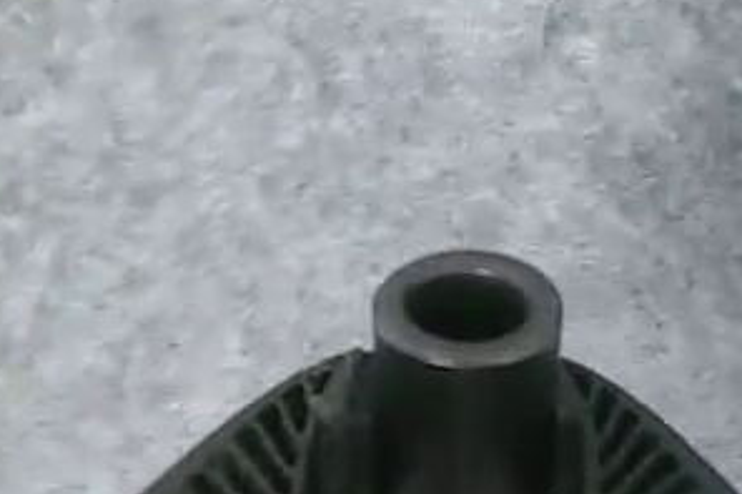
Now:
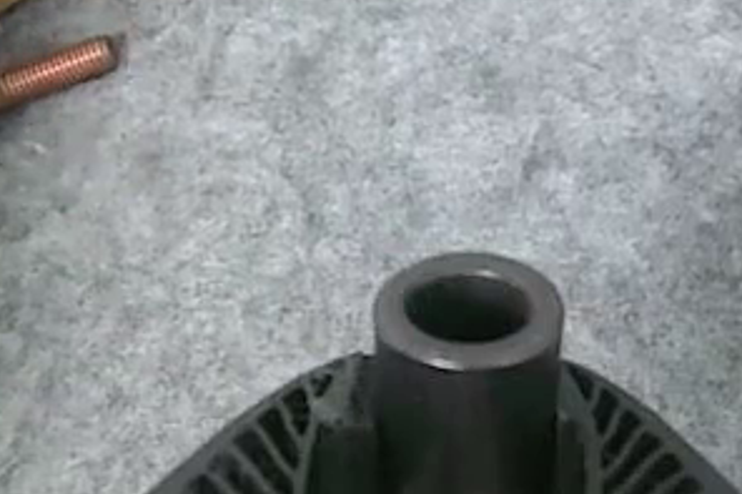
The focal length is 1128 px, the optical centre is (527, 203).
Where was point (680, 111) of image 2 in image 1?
out of view
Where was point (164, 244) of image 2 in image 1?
[170, 118]
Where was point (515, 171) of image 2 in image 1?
[535, 35]
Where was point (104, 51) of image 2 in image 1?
out of view
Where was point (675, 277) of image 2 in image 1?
[704, 147]
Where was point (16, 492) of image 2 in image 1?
[38, 375]
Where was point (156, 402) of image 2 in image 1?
[175, 282]
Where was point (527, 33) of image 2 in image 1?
out of view
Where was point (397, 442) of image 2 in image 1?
on the gripper
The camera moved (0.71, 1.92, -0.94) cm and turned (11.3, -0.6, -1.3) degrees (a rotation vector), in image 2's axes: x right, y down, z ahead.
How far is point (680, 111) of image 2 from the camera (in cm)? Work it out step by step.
In image 1: out of view, so can't triangulate
Depth by eye ≈ 24.6 cm
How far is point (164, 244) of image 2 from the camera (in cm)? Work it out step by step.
In image 1: (170, 118)
Lens distortion: small
Corrected for the turn = (170, 118) rotated by (-11.3, 0.6, 1.3) degrees = (181, 333)
Shift in y = 333 − 244 = 89 px
Pixels from centre = 333 − 203 = 130 px
Depth = (focal length × move down − pixels from centre × move ahead) ÷ shift = (1128 × 1.92 − 130 × (-0.94)) ÷ 89 = (2165.76 − (-122.2)) ÷ 89 = 2287.96 ÷ 89 = 25.7 cm
